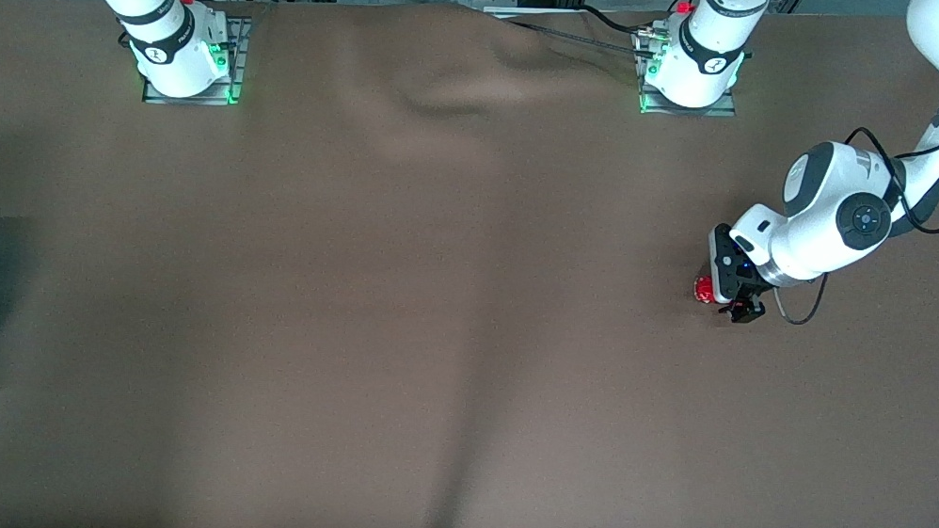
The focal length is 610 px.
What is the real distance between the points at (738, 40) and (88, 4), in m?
1.32
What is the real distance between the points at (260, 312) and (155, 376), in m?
0.21
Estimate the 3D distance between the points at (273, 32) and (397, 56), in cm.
27.8
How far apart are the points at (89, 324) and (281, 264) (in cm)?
35.4
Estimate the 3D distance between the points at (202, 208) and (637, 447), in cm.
90.4
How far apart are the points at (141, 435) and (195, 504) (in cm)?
15.3
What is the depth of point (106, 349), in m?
1.09
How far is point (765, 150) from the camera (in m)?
1.21
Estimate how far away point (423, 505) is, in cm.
100.0
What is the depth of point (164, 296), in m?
1.12
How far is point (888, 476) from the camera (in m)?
1.02
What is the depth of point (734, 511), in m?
1.00
